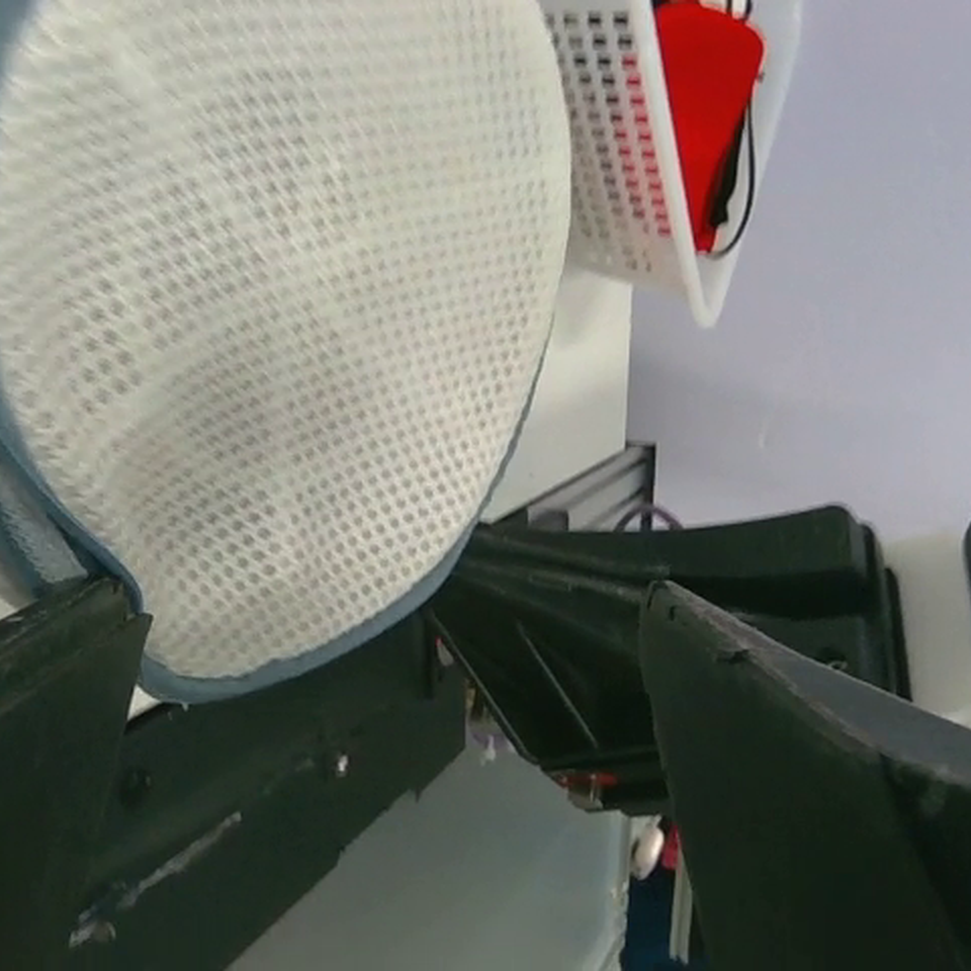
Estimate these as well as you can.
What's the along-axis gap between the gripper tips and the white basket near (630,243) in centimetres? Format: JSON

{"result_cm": 36.2}

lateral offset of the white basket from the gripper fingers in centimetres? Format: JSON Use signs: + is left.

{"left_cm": -12.8}

